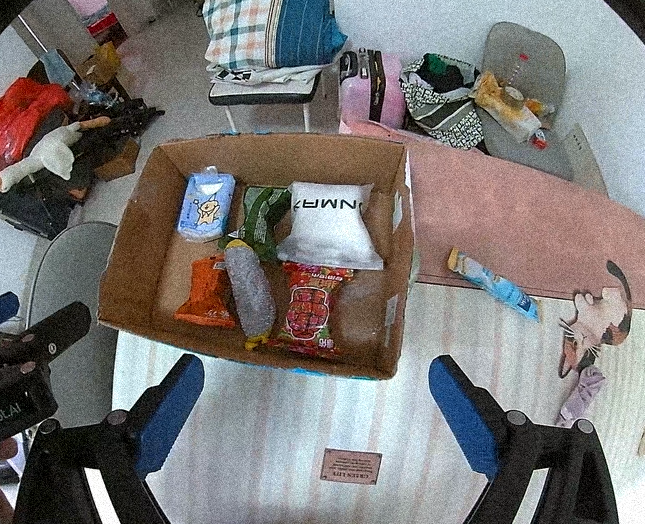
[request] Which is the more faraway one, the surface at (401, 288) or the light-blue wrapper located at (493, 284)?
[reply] The light-blue wrapper located at (493, 284).
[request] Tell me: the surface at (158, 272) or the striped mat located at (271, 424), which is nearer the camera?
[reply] The striped mat located at (271, 424).
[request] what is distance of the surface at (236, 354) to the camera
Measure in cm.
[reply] 27.1 centimetres.
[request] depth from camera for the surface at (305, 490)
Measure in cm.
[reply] 28.9 centimetres.
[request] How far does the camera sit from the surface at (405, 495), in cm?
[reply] 27.7 centimetres.
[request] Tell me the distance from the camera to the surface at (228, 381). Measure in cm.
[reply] 34.2 centimetres.
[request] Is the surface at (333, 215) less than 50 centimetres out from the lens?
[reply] Yes.
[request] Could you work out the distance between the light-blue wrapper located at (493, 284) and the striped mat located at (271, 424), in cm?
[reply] 35.4 centimetres.
